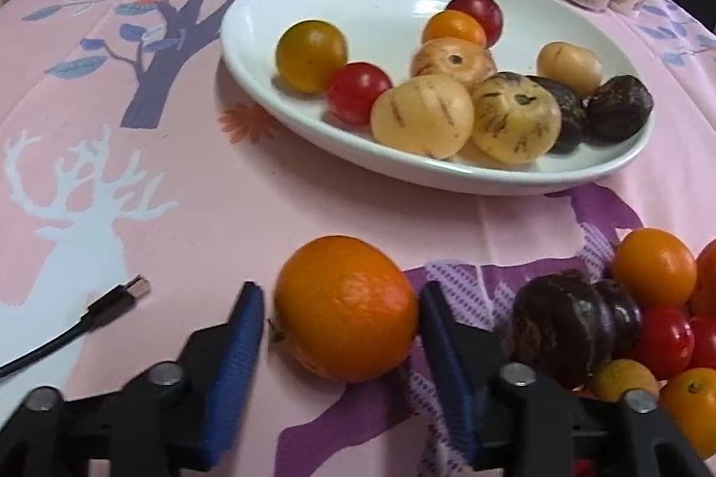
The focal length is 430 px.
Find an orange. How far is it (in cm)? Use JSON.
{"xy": [347, 309], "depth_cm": 10.4}
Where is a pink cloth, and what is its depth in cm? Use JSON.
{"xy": [89, 147], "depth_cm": 19.1}
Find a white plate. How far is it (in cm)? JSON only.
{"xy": [381, 3], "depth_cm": 29.6}
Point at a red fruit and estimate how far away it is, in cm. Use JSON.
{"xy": [663, 347], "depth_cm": 11.1}
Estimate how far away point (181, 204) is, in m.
0.173
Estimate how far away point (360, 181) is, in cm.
18.7
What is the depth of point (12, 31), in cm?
27.2
